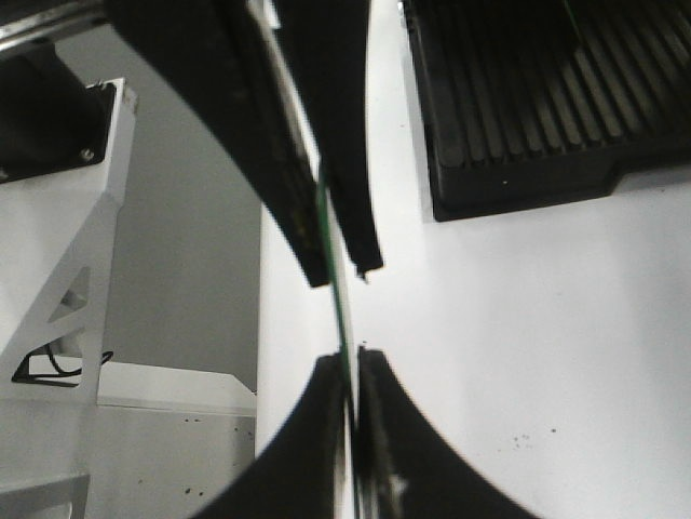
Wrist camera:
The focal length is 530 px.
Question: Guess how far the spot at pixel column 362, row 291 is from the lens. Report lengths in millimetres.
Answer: 291 mm

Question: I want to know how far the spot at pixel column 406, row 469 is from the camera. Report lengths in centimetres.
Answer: 7.1 cm

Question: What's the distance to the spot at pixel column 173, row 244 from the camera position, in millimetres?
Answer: 1331 mm

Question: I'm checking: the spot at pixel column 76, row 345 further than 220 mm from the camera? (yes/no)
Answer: yes

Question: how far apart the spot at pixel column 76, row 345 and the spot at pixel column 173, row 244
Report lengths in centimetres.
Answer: 88.0 cm

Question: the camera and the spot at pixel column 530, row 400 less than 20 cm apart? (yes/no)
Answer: no

